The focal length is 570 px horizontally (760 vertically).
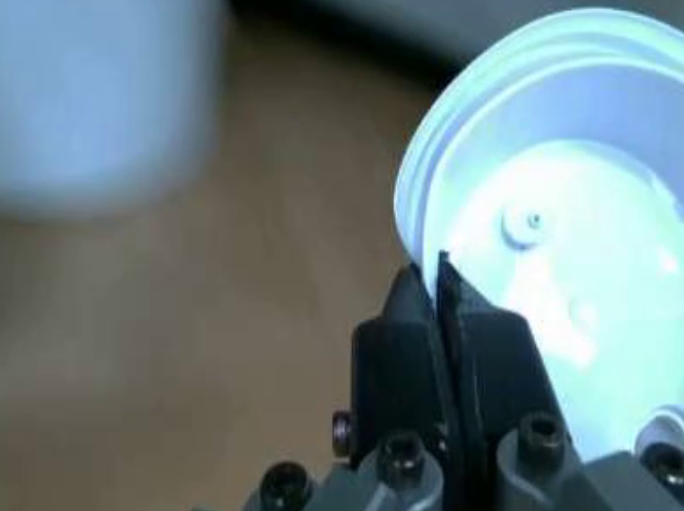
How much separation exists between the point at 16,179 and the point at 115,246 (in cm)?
12.6

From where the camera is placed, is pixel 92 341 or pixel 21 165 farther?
pixel 21 165

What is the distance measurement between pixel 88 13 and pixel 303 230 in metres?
0.240

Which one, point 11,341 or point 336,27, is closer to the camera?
point 11,341

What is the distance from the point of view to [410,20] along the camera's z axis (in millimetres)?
835

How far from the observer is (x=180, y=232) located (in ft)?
1.780

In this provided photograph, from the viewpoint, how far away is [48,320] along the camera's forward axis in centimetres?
45.7

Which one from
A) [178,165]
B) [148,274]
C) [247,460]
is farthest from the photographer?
[178,165]

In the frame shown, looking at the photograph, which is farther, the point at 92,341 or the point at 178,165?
the point at 178,165

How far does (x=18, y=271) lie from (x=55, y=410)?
12.7 cm

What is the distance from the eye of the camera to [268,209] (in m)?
0.580

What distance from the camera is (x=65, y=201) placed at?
55.0 cm

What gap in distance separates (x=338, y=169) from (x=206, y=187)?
0.145 m

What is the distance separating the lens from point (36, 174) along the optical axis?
56.6 centimetres

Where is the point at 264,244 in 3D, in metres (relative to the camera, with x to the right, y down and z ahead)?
(-0.072, -0.007, 0.546)

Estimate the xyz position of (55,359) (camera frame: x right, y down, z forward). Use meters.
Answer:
(-0.214, 0.059, 0.434)

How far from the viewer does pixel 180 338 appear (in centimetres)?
46.3

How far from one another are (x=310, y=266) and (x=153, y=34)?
0.794ft

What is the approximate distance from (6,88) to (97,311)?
0.182m

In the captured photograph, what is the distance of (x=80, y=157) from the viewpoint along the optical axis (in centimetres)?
57.8

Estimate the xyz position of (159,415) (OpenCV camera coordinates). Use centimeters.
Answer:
(-13.1, 8.7, 41.4)

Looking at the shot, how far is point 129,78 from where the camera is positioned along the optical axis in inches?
22.85

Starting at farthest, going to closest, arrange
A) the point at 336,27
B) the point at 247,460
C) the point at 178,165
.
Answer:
the point at 336,27, the point at 178,165, the point at 247,460
